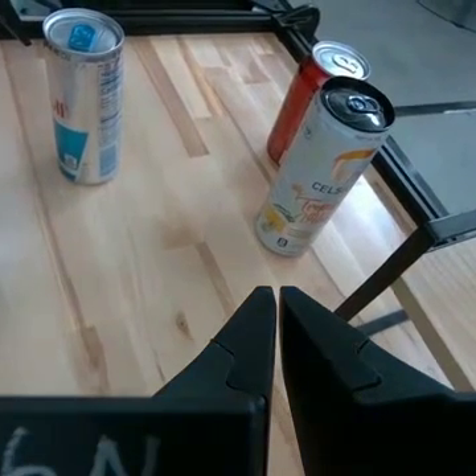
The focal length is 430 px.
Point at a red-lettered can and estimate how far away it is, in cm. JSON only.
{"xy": [349, 117], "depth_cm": 27.9}
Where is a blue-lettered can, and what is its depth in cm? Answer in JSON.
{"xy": [82, 33], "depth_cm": 28.8}
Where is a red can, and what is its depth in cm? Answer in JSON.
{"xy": [335, 60], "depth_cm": 37.1}
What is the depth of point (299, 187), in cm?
32.2
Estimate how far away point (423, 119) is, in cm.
211.2
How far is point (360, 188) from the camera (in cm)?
47.0
